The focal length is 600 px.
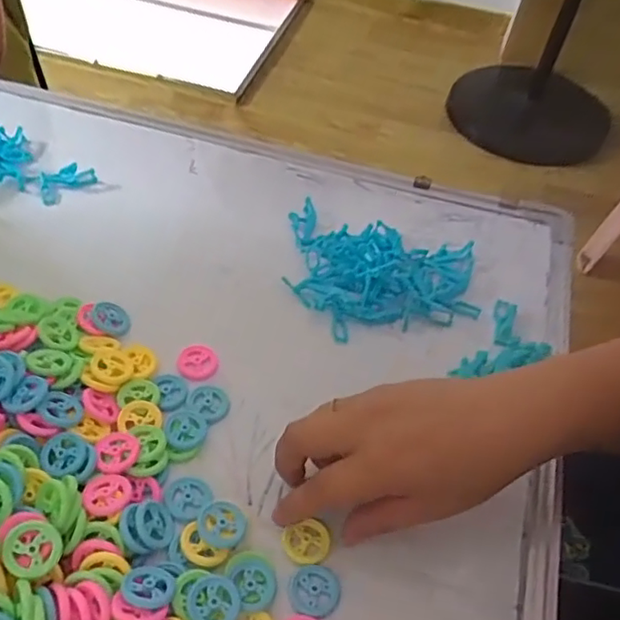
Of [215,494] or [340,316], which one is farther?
[340,316]

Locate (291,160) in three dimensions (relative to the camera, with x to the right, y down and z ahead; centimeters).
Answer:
(-2.0, -14.9, 63.0)

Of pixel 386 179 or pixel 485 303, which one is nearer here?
pixel 485 303

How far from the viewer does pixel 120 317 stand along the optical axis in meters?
0.456

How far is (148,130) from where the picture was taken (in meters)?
0.642

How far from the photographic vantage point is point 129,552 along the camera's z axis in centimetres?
32.3

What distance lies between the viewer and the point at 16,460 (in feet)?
1.059

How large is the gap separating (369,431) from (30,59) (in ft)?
3.076

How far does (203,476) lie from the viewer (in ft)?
1.240

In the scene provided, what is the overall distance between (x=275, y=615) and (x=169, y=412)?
152mm

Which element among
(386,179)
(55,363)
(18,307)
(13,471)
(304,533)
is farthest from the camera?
(386,179)

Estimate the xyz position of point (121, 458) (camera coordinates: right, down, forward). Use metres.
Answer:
(-0.118, 0.093, 0.358)

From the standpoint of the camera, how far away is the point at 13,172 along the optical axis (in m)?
0.558

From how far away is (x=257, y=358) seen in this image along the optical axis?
1.519ft

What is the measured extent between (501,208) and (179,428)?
389 mm

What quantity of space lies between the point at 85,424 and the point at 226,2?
205.5 centimetres

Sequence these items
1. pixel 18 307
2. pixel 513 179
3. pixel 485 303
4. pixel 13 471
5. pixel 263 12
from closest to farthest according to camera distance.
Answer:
pixel 13 471 → pixel 18 307 → pixel 485 303 → pixel 513 179 → pixel 263 12

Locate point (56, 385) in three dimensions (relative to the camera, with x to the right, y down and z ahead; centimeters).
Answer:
(-17.0, 5.0, 38.4)

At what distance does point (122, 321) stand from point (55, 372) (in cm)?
7.9

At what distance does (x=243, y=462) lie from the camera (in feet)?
1.291

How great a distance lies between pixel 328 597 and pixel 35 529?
6.68 inches

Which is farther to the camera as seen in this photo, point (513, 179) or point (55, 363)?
point (513, 179)

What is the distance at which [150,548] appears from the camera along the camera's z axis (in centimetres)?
33.0
